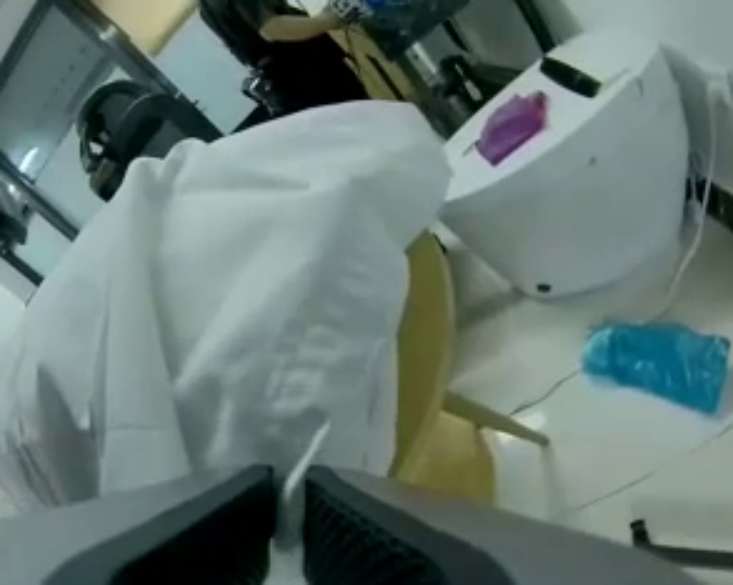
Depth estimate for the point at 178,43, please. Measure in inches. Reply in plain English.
Estimated at 85.1 inches.

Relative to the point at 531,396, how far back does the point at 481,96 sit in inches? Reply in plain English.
by 13.8 inches

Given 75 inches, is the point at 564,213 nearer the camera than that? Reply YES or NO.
YES.

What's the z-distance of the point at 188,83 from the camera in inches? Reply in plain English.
About 92.3 inches from the camera.

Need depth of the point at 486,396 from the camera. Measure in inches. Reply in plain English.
39.4 inches, roughly.

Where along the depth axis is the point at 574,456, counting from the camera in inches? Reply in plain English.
Estimated at 30.3 inches.

